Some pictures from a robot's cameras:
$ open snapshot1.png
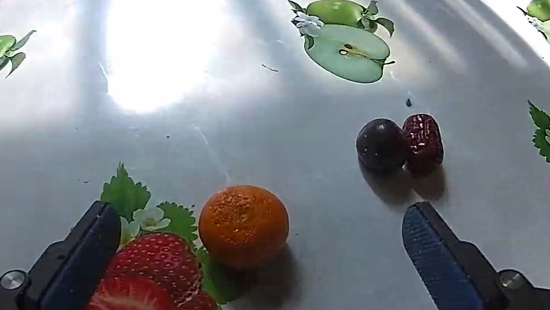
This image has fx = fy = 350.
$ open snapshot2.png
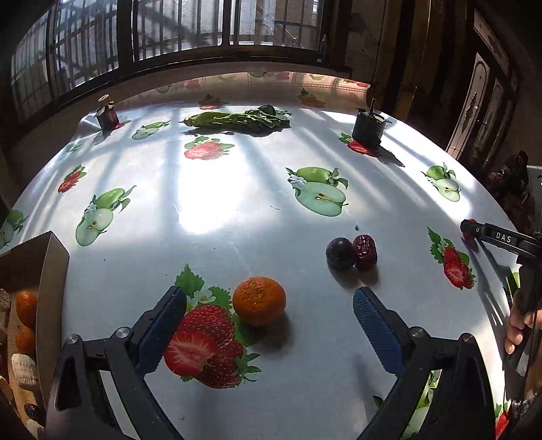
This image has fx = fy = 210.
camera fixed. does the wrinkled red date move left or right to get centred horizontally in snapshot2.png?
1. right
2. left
2.
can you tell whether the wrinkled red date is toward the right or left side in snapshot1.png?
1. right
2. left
1.
